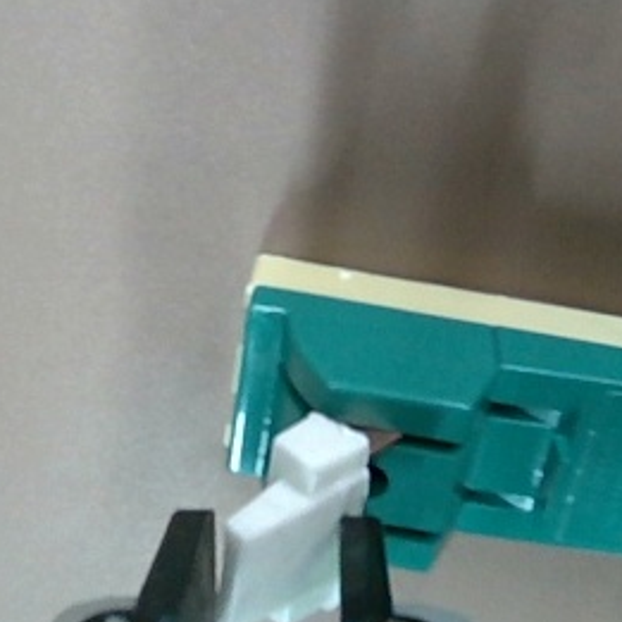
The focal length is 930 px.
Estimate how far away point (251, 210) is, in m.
0.205
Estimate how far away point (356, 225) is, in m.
0.204
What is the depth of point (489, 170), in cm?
19.7
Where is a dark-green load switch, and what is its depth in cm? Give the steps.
Location: (546, 423)
Opposite edges: (505, 536), (546, 306)
Size in the image = √((546 - 505)² + (536 - 306)²) = 234 px
True size ≈ 5.0 cm
Depth = focal length · true size / size in the image = 930 · 5.0 / 234 = 19.9 cm
